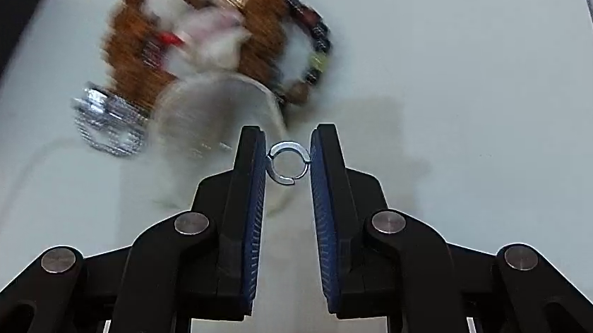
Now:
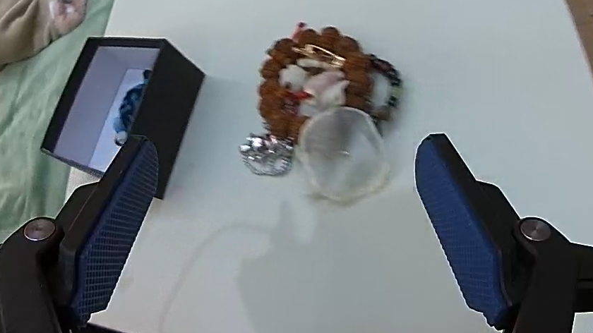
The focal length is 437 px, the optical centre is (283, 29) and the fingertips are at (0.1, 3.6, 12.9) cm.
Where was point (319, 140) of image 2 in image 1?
[186, 122]
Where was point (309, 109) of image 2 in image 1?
[181, 64]
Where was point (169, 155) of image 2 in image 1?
out of view
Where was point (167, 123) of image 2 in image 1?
out of view
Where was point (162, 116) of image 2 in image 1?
out of view
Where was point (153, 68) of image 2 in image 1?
out of view
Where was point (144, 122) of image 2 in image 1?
out of view
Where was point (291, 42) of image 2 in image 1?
out of view
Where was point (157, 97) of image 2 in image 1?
out of view
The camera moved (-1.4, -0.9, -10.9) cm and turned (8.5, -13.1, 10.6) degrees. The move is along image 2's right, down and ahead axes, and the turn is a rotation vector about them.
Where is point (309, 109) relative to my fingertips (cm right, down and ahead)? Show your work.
Match in image 1: (181, 64)
Lens distortion: small
With the camera's turn undone = (181, 64) rotated by (-8.5, 13.1, -10.6) degrees = (295, 138)
Parallax in y = 138 - 109 = 29 px
Pixels from centre = 138 - 29 = 109 px
Depth = (focal length * move down - pixels from centre * move ahead) / parallax = (437 * (-0.9) - 109 * (-10.9)) / 29 = (-393.3 - (-1188.1)) / 29 = 794.8 / 29 = 27.4 cm
Right of the camera = (x - centre x) * depth / focal length = (309 - 283) * 27.4 / 437 = 1.6 cm
Down from the camera = (y - centre y) * depth / focal length = (109 - 29) * 27.4 / 437 = 5.0 cm
From the fingertips = (right, down, depth) - fingertips = (1.6, 5.0, 27.4) - (0.1, 3.6, 12.9) = (1.5, 1.4, 14.5) cm
Between the fingers? no
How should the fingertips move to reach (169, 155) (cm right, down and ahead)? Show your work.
Match in image 1: out of view, so can't triangulate
Depth: about 32.6 cm
Right of the camera: about -9.1 cm
Down from the camera: about 10.0 cm
From the fingertips = (right, down, depth) - fingertips = (-9.1, 10.0, 32.6) - (0.1, 3.6, 12.9) = (-9.2, 6.4, 19.7) cm
Between the fingers? no
